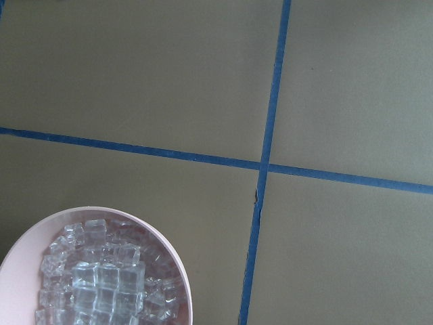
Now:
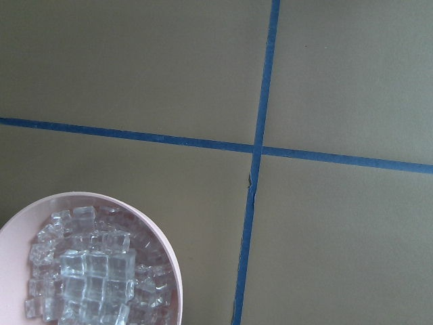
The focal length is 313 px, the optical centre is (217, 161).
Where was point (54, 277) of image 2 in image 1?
[64, 288]
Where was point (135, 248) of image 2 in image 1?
[145, 261]
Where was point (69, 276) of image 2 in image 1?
[80, 288]
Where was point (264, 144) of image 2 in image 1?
[270, 161]
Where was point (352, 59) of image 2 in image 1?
[356, 82]
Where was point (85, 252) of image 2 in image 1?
[96, 264]
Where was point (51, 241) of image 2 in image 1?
[63, 253]
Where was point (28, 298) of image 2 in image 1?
[38, 309]
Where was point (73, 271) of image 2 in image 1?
[84, 282]
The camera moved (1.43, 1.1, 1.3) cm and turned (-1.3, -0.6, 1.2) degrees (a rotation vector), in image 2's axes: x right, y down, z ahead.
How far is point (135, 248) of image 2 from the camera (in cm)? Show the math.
In image 1: (145, 261)
Lens distortion: small
Corrected for the turn = (145, 261) rotated by (1.3, 0.6, -1.2) degrees = (151, 254)
Disparity in x = 151 - 135 = 16 px
Pixels from centre = 151 - 217 = -66 px
Depth = (focal length · move right - pixels from centre · move ahead) / disparity = (313 · 1.43 - (-66) · 1.3) / 16 = (447.59 - (-85.8)) / 16 = 533.39 / 16 = 33.3 cm
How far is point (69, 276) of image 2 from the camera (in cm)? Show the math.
In image 1: (80, 288)
Lens distortion: small
Corrected for the turn = (80, 288) rotated by (1.3, 0.6, -1.2) degrees = (88, 282)
Disparity in x = 88 - 69 = 19 px
Pixels from centre = 88 - 217 = -129 px
Depth = (focal length · move right - pixels from centre · move ahead) / disparity = (313 · 1.43 - (-129) · 1.3) / 19 = (447.59 - (-167.7)) / 19 = 615.29 / 19 = 32.4 cm
